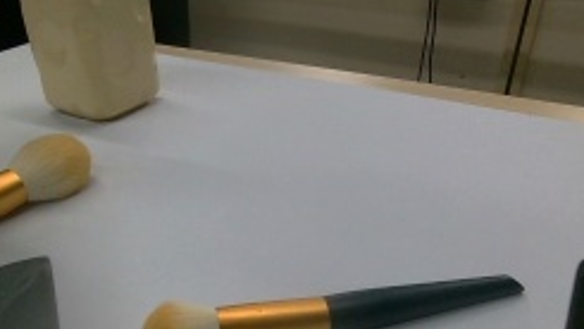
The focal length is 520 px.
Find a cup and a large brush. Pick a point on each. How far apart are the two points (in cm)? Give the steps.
Cup: at (89, 36), depth ≈ 38.8 cm
Large brush: at (13, 189), depth ≈ 30.4 cm
Offset in the image plane ≈ 12.4 cm
Depth offset = 38.8 - 30.4 = 8.4 cm
Total distance = sqrt(offset in the image plane^2 + depth offset^2) = sqrt(12.4^2 + 8.4^2) = 15.0 cm
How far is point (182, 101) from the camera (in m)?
0.467
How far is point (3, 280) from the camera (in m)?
0.080
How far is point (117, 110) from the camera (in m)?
0.430
